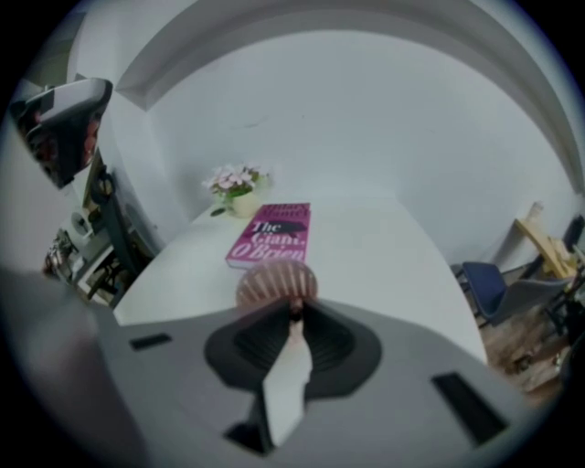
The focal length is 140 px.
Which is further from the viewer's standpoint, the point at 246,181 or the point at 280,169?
the point at 280,169

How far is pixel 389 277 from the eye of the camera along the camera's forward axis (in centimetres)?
23.4

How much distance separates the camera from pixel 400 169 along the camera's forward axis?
1.291 feet

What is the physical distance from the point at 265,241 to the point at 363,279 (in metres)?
0.227

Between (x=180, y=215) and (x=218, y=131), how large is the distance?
0.543 metres

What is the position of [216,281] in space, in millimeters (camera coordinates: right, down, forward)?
(-174, 110, 273)

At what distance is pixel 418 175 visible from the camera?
0.388 m

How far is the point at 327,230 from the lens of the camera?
361mm

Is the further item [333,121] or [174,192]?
[174,192]

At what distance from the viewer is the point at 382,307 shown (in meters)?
0.195

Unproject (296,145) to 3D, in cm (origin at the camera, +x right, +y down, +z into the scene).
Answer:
(0.7, -28.9, 42.0)

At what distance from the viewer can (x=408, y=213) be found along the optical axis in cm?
38.7

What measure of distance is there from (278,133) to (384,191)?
433mm

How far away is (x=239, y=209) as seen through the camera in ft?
1.493

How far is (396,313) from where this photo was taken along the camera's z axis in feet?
0.595

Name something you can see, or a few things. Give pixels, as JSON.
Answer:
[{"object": "holder", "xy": [274, 285]}]

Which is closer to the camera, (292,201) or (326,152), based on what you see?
(326,152)

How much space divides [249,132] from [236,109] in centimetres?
10.2
